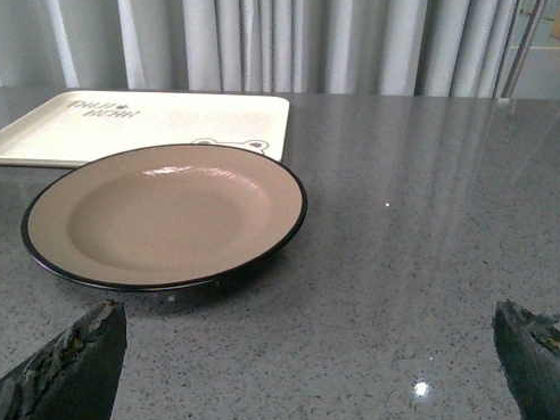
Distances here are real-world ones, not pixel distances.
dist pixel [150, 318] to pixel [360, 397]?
15.3 centimetres
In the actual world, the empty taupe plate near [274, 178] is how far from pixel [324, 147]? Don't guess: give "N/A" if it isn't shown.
19.9 centimetres
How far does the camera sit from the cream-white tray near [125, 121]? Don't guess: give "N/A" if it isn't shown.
66.4 centimetres
